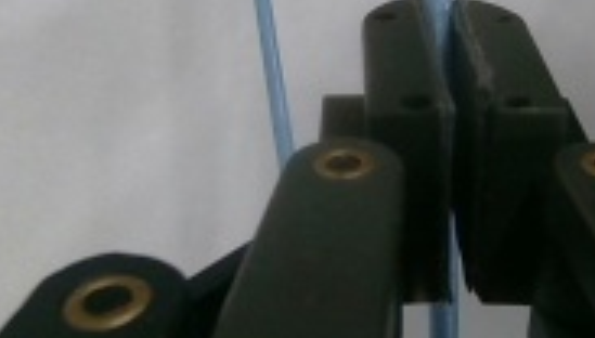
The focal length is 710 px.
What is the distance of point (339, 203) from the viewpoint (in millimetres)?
75

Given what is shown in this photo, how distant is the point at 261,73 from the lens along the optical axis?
222mm

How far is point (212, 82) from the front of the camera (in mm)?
214

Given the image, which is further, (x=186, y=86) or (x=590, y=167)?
(x=186, y=86)

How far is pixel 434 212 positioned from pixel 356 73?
0.149 metres

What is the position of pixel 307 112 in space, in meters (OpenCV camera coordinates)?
(0.004, -0.018, 0.222)

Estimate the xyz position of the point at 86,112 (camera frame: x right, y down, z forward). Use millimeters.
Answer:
(-56, -16, 198)

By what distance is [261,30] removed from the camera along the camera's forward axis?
228 mm

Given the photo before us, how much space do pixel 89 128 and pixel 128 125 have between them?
0.033 ft

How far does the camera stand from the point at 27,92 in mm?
195

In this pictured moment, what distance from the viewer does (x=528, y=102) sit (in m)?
0.086

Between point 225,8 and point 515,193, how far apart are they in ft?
0.518

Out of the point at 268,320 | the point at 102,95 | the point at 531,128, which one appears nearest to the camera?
the point at 268,320

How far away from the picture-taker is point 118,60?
20.7 cm

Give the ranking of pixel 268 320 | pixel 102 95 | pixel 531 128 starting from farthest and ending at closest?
pixel 102 95, pixel 531 128, pixel 268 320

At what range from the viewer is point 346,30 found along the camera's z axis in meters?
0.239

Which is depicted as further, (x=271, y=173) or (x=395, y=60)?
(x=271, y=173)

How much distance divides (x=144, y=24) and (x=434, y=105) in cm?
14.4

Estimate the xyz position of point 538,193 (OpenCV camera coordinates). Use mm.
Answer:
(30, 3, 86)

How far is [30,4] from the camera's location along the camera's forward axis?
0.670 ft

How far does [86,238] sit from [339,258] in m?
0.131
